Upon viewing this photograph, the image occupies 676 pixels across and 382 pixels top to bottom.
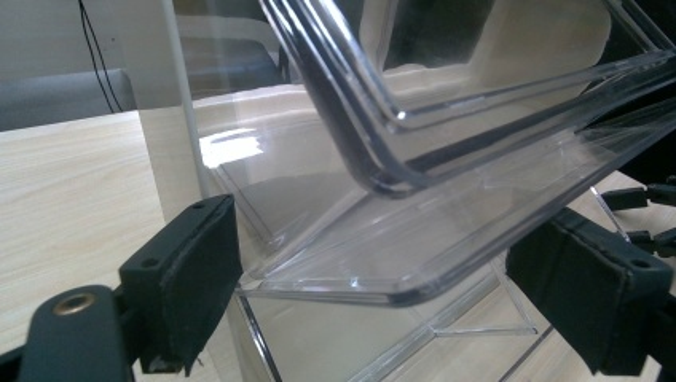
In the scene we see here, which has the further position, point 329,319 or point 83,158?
point 83,158

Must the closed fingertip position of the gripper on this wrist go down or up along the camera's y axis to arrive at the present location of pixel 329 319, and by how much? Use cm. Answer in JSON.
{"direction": "down", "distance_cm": 8.3}

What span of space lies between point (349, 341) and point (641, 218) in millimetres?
389

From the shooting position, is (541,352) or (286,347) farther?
(541,352)

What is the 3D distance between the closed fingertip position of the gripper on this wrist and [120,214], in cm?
25.8

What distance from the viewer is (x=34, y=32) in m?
1.125

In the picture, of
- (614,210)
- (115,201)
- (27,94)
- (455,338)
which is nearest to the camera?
(455,338)

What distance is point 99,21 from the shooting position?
1.201 meters

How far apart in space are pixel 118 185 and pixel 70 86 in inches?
50.90

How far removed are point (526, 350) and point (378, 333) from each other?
111 mm

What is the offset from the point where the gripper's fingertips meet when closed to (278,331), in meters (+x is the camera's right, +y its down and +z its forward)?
(-0.050, 0.087, 0.118)

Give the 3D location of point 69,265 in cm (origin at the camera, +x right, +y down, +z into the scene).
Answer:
(-19.2, 5.3, 24.5)

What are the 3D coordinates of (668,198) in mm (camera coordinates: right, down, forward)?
(340, 7, 354)

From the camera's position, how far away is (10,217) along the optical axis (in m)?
0.267

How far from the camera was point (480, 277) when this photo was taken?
29.5 centimetres

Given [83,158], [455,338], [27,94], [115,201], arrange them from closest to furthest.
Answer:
[455,338] → [115,201] → [83,158] → [27,94]

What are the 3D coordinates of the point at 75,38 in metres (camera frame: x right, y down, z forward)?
(-0.915, -0.532, 1.196)

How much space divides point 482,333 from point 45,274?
1.026 feet

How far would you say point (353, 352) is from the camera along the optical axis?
229mm

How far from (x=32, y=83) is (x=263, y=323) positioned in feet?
4.963

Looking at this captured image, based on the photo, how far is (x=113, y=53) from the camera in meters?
1.289

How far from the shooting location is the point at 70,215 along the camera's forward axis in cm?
27.7

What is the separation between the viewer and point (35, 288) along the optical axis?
228 millimetres

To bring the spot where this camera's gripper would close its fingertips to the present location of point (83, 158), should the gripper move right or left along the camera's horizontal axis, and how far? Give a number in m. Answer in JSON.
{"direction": "left", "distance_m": 0.254}

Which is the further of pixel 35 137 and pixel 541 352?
pixel 35 137

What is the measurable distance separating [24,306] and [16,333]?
0.060 ft

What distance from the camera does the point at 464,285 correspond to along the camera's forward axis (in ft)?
0.937
